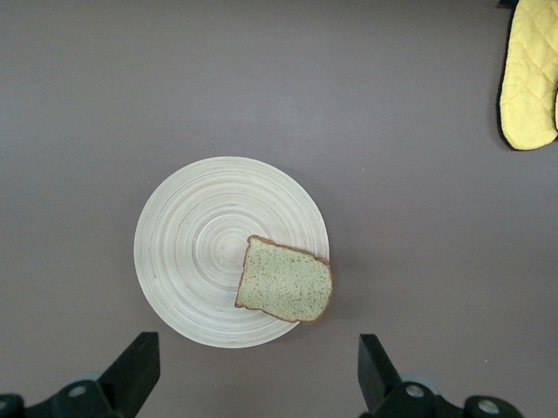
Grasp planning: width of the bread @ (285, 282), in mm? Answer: I'd say 138 mm.
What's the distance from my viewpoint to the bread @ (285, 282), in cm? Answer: Close to 50.9 cm.
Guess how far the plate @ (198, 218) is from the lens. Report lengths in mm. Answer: Approximately 535 mm.
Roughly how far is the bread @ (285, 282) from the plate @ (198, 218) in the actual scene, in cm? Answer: Estimated: 17.0 cm.
